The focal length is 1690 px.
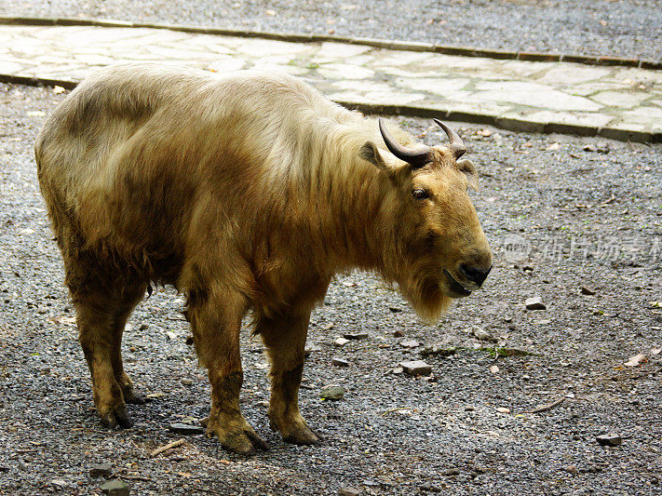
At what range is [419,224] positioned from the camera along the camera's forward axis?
25.6 feet

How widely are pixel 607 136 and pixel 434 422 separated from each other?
912 centimetres

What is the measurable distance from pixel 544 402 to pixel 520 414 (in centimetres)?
31

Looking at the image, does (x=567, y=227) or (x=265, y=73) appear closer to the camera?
(x=265, y=73)

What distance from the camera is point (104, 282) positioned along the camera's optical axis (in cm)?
929

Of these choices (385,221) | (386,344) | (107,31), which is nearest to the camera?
(385,221)

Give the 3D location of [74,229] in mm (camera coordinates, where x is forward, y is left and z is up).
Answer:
(9201, 1399, 101)

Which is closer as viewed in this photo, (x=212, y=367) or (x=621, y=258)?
(x=212, y=367)

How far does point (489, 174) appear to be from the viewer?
16.6 meters

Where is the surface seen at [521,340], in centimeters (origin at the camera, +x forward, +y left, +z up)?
(1132, -128, -62)

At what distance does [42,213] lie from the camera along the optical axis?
48.3 ft

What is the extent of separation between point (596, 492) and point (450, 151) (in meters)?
1.80

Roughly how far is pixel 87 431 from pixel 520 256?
5.49m

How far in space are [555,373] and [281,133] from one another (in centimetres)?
305

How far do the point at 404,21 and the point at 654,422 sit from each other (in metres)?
17.8

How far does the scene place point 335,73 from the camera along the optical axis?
2122 cm

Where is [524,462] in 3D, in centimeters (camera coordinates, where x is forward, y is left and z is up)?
(866, -99, -110)

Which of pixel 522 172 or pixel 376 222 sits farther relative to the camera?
pixel 522 172

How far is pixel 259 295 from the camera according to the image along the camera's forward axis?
8.44 m

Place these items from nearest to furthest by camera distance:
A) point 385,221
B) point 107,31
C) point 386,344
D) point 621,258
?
point 385,221 < point 386,344 < point 621,258 < point 107,31

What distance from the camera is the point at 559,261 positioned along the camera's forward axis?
13454 mm

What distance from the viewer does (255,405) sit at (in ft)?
32.4

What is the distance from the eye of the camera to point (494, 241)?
14018 millimetres
